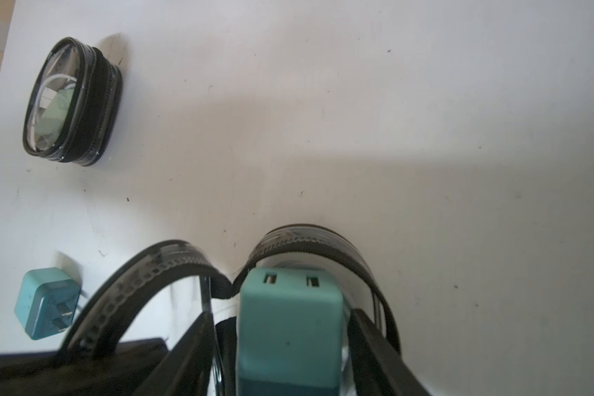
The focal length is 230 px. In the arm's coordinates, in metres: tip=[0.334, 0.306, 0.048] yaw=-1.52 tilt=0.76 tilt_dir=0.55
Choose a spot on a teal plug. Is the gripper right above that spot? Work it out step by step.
Teal plug: at (49, 294)
Spot straight below the gripper: (277, 325)
Offset right in the picture: about -0.213 m
Offset up in the picture: about -0.011 m (measured in the arm's xy plane; from this camera angle, the point appears above the landing spot)
Picture right, in the arm's axes = (cos(yaw), sin(yaw)) = (cos(-1.52), sin(-1.52)) = (0.051, -0.999)
Picture up, in the arm's axes = (-sin(yaw), cos(yaw)) = (0.999, 0.051)
Move = offset right * picture right + offset up * picture up = -0.213 * (0.051, -0.999) + (-0.011) * (0.999, 0.051) = (-0.022, 0.212) m
New position = tip + move = (0.334, 0.306) + (-0.022, 0.212) = (0.312, 0.518) m
Length of the move = sqrt((-0.022)^2 + 0.212^2) = 0.213 m
Lined up (within 0.02 m)? 0.213 >= 0.02, so no
